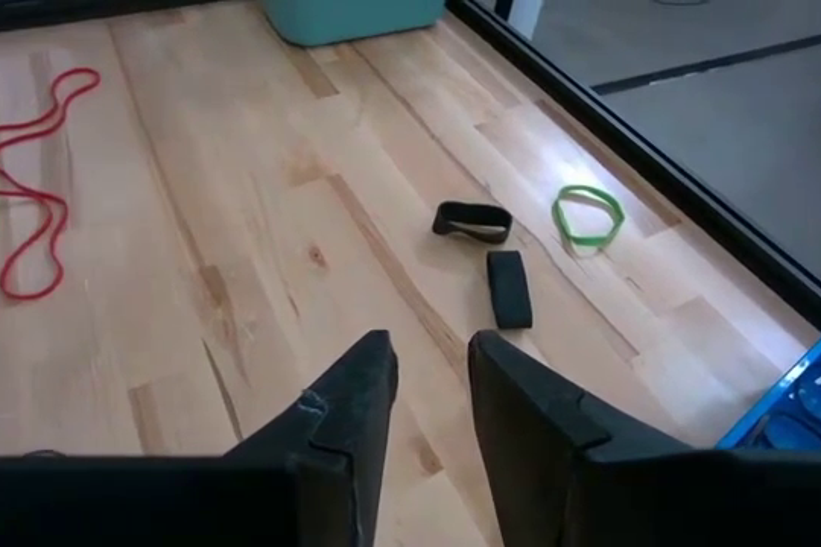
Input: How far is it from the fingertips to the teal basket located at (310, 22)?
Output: Around 439 mm.
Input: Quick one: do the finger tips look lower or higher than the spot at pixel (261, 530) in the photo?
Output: Higher.
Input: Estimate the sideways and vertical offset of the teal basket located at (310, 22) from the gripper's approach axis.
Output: 86 mm left, 109 mm up.
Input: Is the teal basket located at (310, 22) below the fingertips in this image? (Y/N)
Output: N.
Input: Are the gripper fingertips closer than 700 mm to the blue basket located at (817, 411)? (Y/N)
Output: Y.
